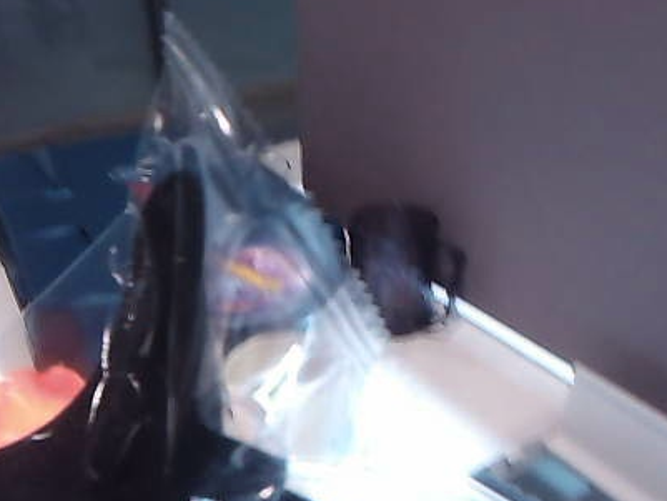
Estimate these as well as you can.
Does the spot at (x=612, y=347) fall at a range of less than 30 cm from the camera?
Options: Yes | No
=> No
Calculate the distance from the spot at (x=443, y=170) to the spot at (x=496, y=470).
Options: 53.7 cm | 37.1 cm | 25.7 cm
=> 25.7 cm
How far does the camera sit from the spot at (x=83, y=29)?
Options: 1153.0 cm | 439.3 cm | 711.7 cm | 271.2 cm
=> 271.2 cm
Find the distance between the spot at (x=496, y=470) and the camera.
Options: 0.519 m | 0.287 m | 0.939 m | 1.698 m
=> 0.519 m
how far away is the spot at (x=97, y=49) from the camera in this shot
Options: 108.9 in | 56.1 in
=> 108.9 in
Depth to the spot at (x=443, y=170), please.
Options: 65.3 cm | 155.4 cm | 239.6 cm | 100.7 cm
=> 65.3 cm
